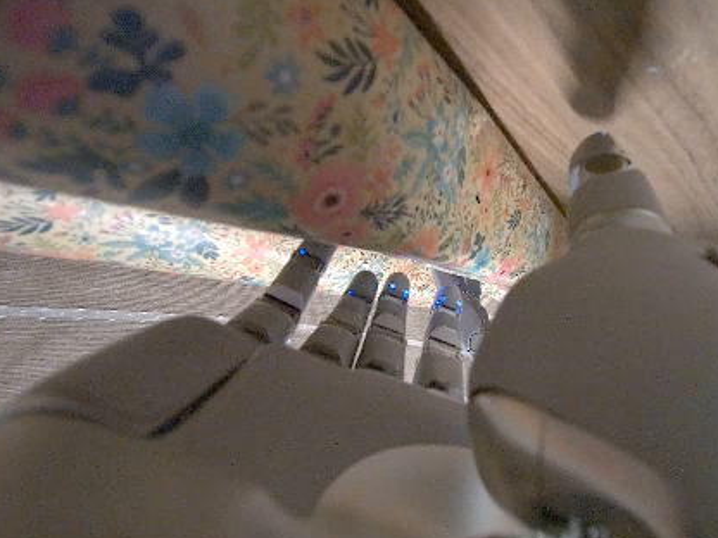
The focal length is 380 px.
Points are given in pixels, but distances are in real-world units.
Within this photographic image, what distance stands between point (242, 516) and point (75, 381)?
3.2 cm

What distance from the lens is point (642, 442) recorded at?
0.131ft

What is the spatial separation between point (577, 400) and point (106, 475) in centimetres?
6.1

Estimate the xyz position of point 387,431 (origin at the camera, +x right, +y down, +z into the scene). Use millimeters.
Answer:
(5, 25, 63)

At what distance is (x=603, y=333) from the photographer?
45mm

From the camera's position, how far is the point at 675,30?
7.1 centimetres

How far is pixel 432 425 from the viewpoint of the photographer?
6.4cm

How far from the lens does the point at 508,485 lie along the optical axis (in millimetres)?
49

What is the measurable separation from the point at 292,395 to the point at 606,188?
73 millimetres

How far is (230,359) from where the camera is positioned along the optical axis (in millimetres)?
73

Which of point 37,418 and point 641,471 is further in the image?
point 37,418

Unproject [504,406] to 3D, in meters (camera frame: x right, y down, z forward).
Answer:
(0.020, 0.017, 0.049)

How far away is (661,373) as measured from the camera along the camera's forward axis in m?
0.041

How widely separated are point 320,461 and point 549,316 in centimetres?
4.0

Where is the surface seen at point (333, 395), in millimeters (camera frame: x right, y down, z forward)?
(-4, 20, 68)

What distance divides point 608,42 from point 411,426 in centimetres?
9.0

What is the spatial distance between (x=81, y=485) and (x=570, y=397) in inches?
2.45

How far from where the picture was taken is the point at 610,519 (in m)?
0.041

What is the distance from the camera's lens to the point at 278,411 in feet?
0.214

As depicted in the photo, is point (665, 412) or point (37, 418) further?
point (37, 418)
